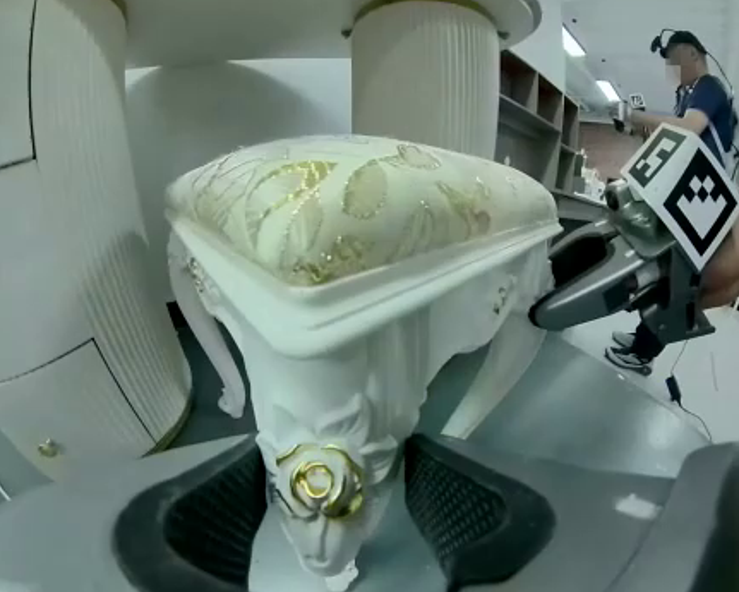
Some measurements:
the surface at (139, 409) ↔ the surface at (114, 350) distance - 11.1 cm
the surface at (114, 350) observed depth - 24.8 cm
depth reading for the surface at (552, 397) - 53.0 cm
distance between the surface at (318, 126) and the surface at (194, 390) - 79.0 cm
